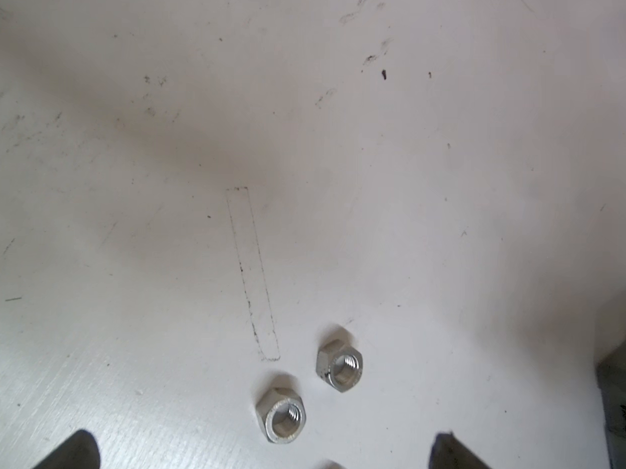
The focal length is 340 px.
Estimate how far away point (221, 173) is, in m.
0.170
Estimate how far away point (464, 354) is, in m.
0.248
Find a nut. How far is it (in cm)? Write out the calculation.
Position in the image: (281, 410)
Edge pixels: (259, 420), (304, 409)
Size in pixels = √((304 − 259)² + (420 − 409)²) = 46 px
Actual size ≈ 2.6 cm
Distance = focal length × actual size / size in pixels = 340 × 2.6 / 46 = 19.2 cm
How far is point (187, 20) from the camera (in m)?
0.159
